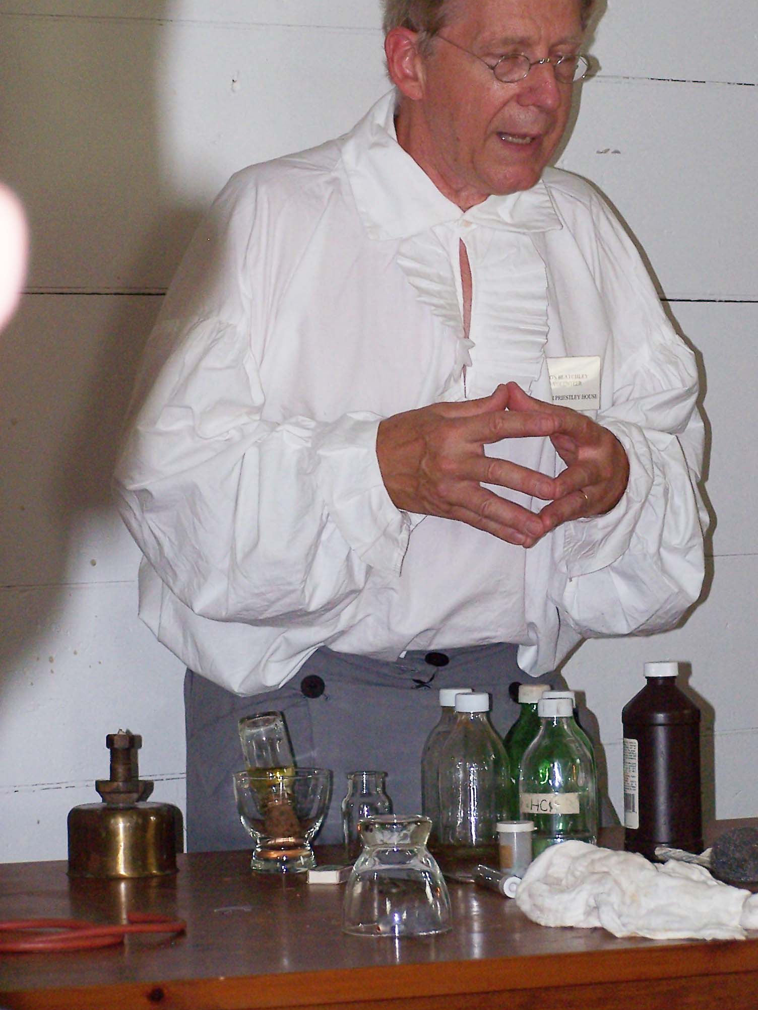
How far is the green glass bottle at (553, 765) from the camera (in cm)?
340.8
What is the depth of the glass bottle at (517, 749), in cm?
354.3
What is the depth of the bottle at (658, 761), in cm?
342.8
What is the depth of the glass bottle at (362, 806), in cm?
345.9
